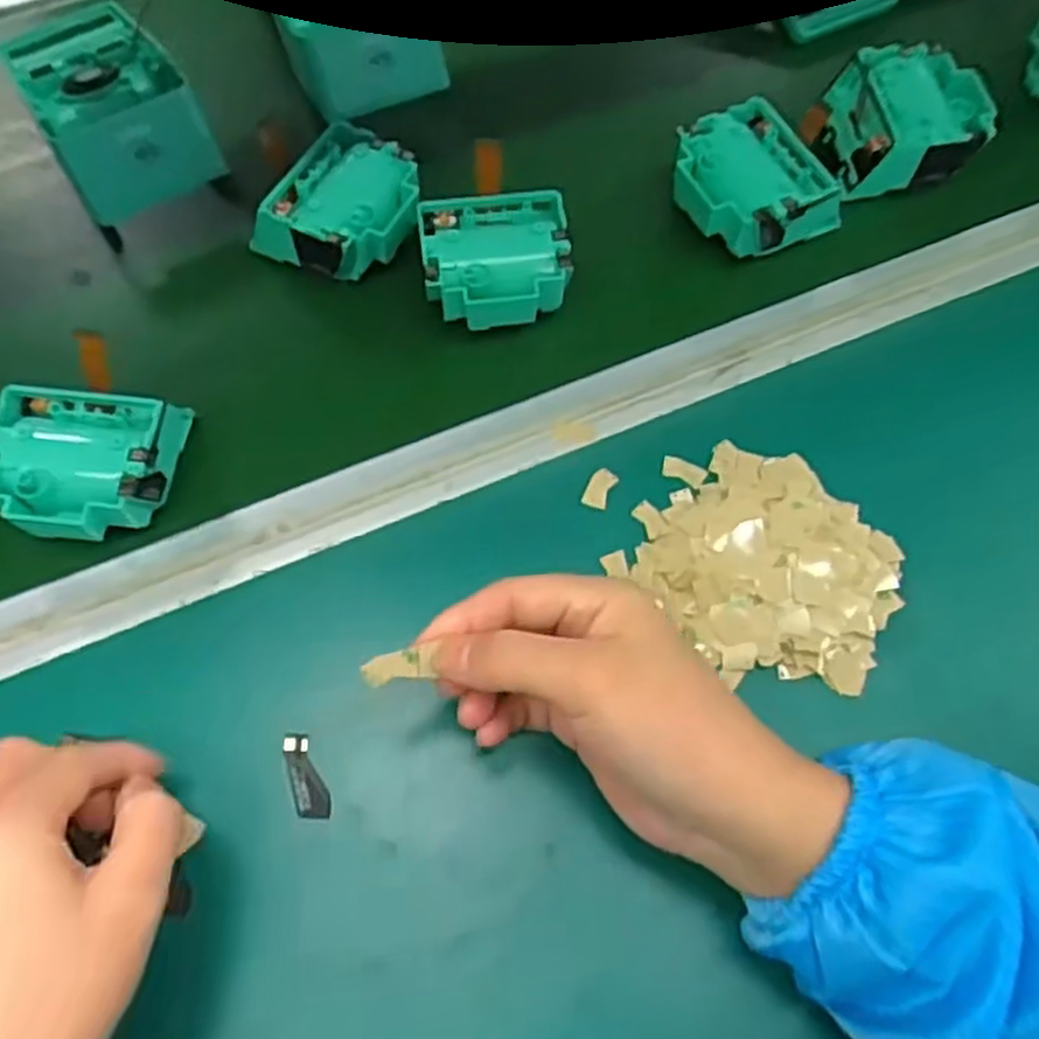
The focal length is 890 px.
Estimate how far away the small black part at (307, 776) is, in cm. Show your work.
Opposite edges: (296, 733), (316, 819)
True size ≈ 3.7 cm
Size in pixels = sqrt((316 - 296)^2 + (819 - 733)^2) = 88 px
Depth = focal length * true size / size in pixels = 890 * 3.7 / 88 = 37.4 cm
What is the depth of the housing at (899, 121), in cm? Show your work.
Opposite edges: (801, 121), (996, 121)
True size ≈ 10.8 cm
Size in pixels = 996 - 801 = 195 px
Depth = focal length * true size / size in pixels = 890 * 10.8 / 195 = 49.3 cm
